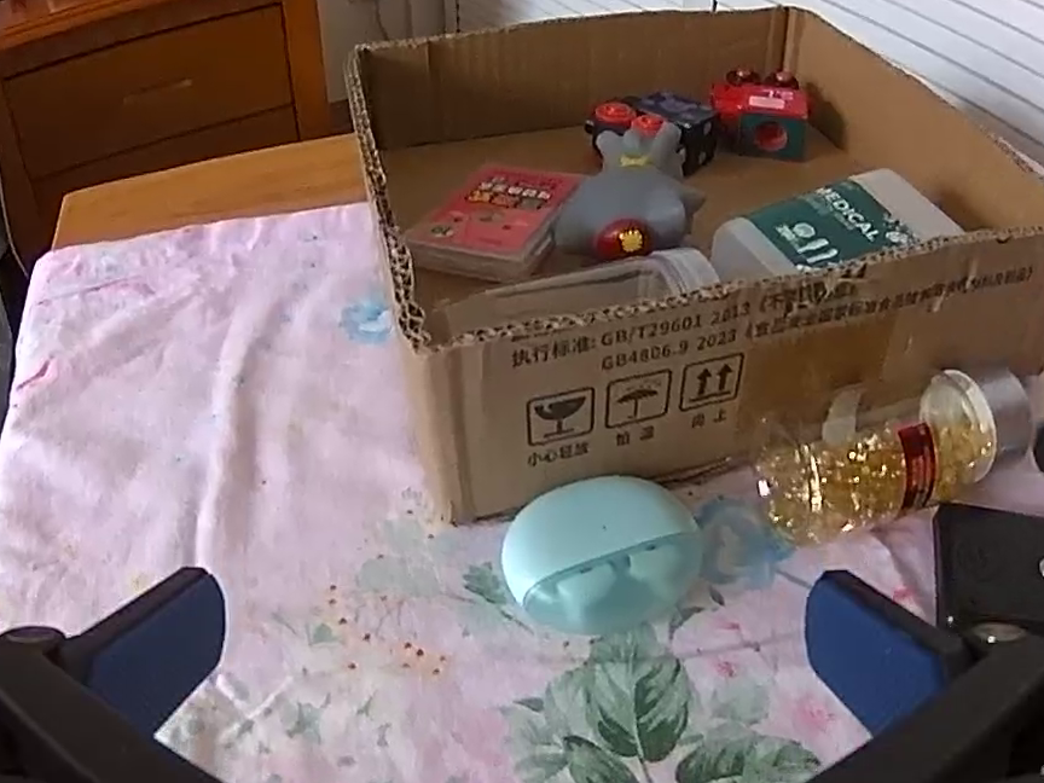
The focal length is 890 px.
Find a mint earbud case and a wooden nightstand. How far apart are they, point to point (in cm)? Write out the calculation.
Mint earbud case: pixel (605, 551), depth ≈ 22.0 cm
Wooden nightstand: pixel (152, 62), depth ≈ 95.8 cm
Difference across the image ≈ 59.4 cm
Depth difference = 95.8 - 22.0 = 73.8 cm
Straight-line distance = sqrt(difference across the image^2 + depth difference^2) = sqrt(59.4^2 + 73.8^2) = 94.7 cm
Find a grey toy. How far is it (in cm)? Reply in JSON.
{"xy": [636, 201], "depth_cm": 28.2}
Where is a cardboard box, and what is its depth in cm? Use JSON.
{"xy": [720, 352], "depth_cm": 22.9}
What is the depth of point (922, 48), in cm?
56.0
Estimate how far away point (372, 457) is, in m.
0.27
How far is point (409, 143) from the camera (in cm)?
40.6
